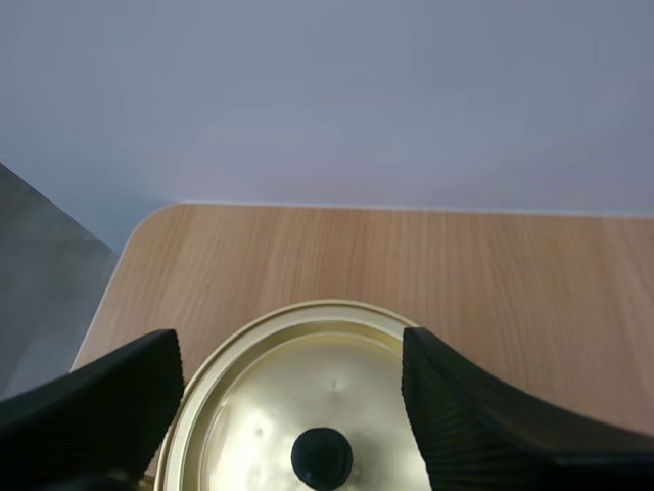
How much further from the lens than the spot at pixel (551,97) is the spot at pixel (93,270)? In cm, please. Answer: Just about 101 cm.
Next, the distance between the spot at pixel (551,97) and the knob @ (323,457). In cm, please. Answer: About 24 cm apart.
Give an estimate of the distance between the spot at pixel (611,391) and the spot at pixel (93,270). In cm, please. Answer: It's about 136 cm.
